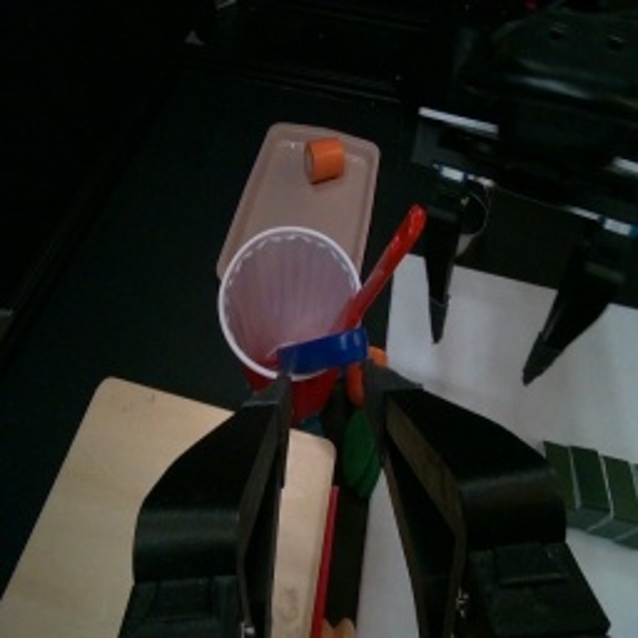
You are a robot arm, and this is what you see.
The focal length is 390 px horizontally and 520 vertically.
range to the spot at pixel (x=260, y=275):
31 cm
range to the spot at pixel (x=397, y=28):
63 cm
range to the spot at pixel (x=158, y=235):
44 cm
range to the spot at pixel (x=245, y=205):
45 cm
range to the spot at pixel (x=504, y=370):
37 cm
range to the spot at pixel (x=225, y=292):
27 cm
